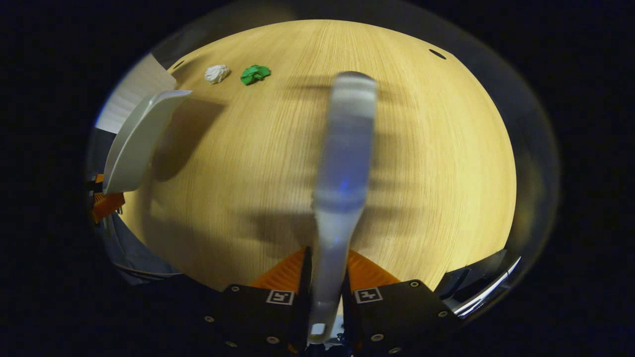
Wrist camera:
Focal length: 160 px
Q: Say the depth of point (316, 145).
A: 143 millimetres
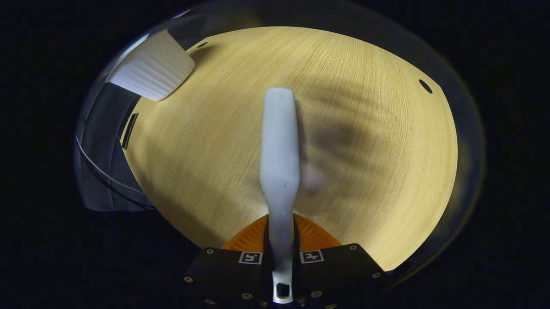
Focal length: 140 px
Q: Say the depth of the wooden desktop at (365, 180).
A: 132 millimetres
